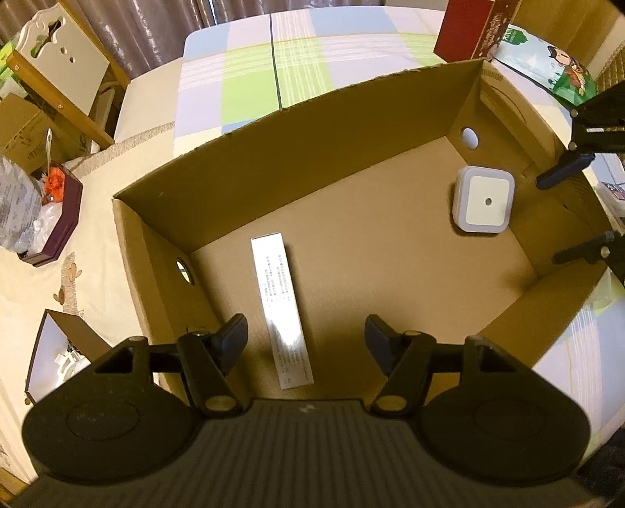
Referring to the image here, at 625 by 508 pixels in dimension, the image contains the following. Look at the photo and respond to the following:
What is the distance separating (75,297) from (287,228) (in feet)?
2.103

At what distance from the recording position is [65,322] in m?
0.452

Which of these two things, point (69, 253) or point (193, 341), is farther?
point (69, 253)

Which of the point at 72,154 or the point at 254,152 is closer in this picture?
the point at 254,152

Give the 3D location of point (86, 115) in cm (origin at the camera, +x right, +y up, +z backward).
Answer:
(-66.9, 40.7, -62.4)

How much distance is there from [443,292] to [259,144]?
0.212 m

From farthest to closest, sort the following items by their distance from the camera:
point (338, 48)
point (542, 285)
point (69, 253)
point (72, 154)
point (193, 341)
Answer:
point (72, 154)
point (69, 253)
point (338, 48)
point (542, 285)
point (193, 341)

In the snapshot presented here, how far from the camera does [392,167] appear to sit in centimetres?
29.8

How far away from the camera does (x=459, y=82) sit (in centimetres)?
21.2

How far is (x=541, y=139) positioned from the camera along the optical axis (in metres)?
0.178

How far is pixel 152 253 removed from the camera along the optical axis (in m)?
0.173

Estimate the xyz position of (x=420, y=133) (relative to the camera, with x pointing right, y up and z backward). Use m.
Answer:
(0.121, 0.123, -0.276)

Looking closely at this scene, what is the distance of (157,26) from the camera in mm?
918

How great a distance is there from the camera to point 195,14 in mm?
934

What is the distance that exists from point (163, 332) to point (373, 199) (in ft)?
0.750

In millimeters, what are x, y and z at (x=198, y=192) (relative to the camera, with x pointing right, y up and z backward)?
(-80, 42, -202)

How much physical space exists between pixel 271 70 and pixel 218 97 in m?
0.085

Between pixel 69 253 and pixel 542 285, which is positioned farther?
pixel 69 253

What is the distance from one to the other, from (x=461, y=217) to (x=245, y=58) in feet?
1.212

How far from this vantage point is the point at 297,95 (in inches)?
13.22

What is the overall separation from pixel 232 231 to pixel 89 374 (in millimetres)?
232

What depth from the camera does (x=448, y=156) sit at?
30.1cm

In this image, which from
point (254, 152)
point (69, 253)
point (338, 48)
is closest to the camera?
point (254, 152)
